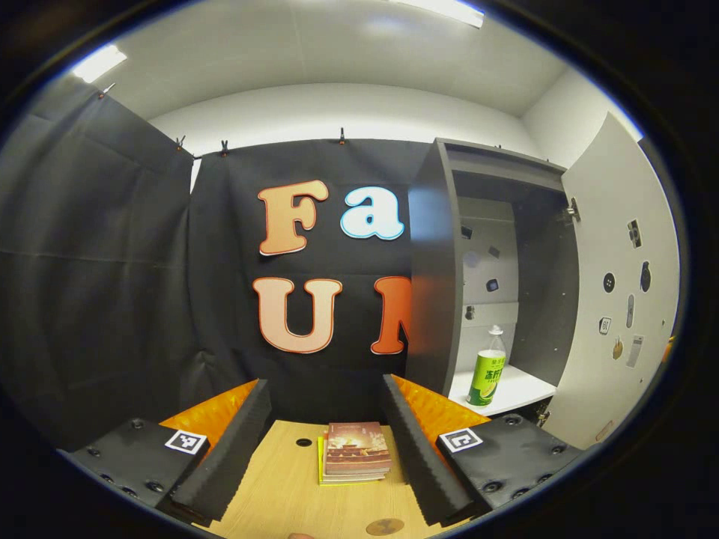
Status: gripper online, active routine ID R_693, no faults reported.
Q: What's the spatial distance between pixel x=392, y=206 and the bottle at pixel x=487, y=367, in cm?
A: 70.7 cm
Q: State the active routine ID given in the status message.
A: R_693
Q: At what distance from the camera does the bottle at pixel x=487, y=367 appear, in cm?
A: 40.7 cm
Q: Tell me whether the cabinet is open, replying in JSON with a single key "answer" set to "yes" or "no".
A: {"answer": "yes"}
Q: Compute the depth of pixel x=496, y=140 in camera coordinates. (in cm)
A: 124.3 cm
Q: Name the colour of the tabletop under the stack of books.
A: Light wood brown
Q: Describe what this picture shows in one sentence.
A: A fisheye view shows two gripper fingers above a wooden surface with a stack of books, beside an open grey cabinet holding a green-labelled bottle, with large letters on a black curtain behind.
